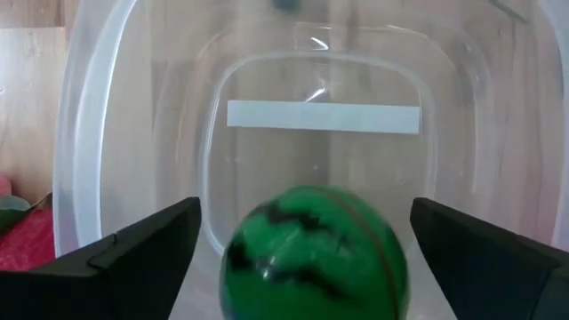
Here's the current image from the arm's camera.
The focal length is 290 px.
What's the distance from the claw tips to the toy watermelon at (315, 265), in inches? Looks like 1.0 inches.
